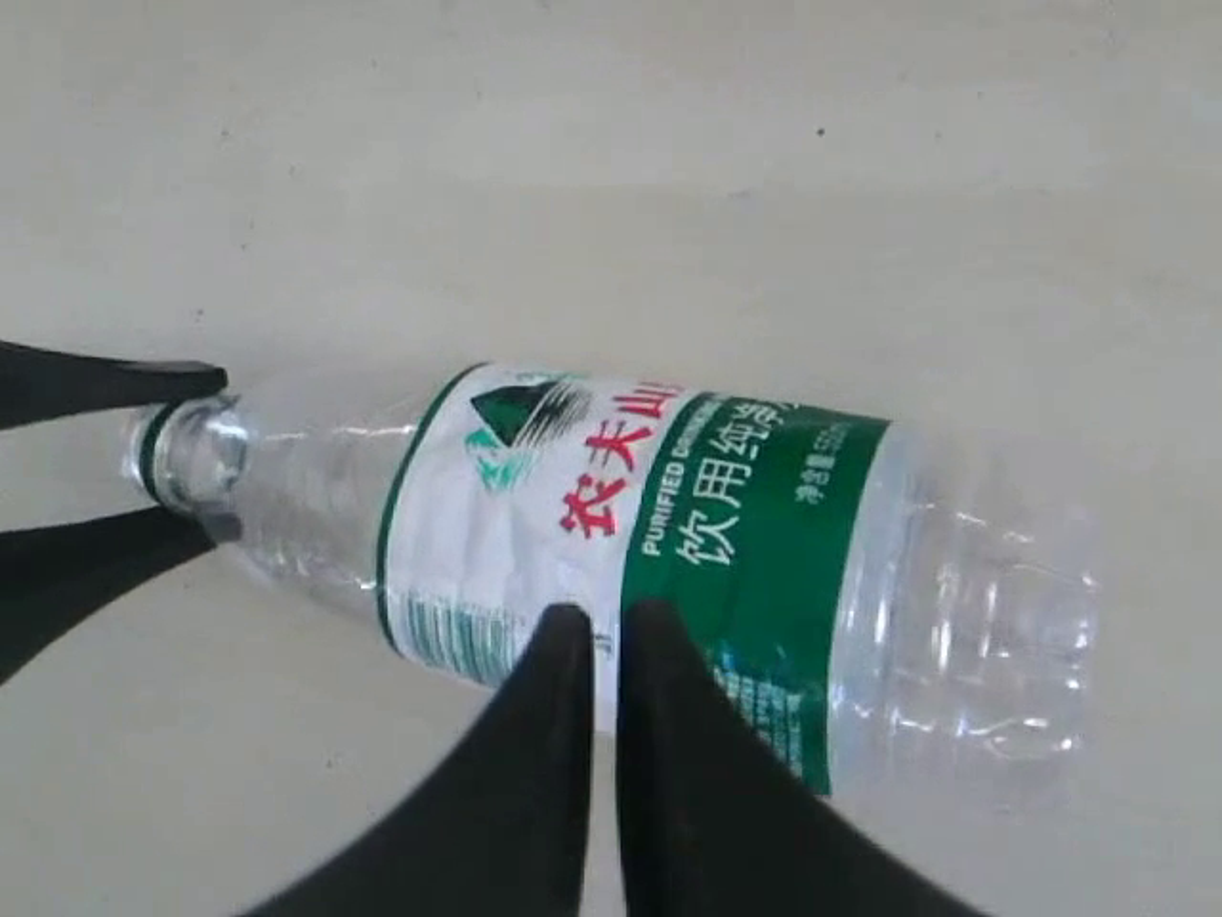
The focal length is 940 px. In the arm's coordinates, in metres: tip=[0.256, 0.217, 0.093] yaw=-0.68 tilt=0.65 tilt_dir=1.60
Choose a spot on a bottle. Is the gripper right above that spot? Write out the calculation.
Bottle: pixel (764, 518)
Where the gripper would land: (697, 643)
Gap right in the image ~ 0.011 m
Gap up in the image ~ 0.020 m
Image right, in the arm's axes = (cos(yaw), sin(yaw)) = (cos(-0.68), sin(-0.68)) = (0.778, -0.629)
Image up, in the arm's axes = (-sin(yaw), cos(yaw)) = (0.629, 0.778)
Move = gap right * image right + gap up * image up = 0.011 * (0.778, -0.629) + 0.020 * (0.629, 0.778) = (0.021, 0.009) m
Goal = tip + move = (0.256, 0.217) + (0.021, 0.009) = (0.277, 0.226) m
Length of the move = sqrt(0.021**2 + 0.009**2) = 0.023 m
Lined up (within 0.02 m)? 0.023 >= 0.02, so no
